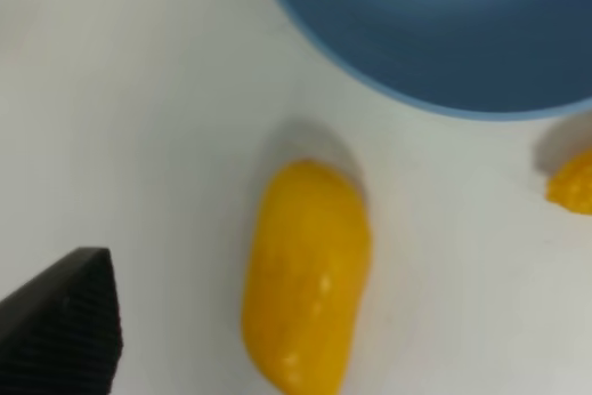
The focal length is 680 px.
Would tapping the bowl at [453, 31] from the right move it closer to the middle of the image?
yes

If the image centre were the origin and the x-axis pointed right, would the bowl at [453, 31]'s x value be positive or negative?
positive

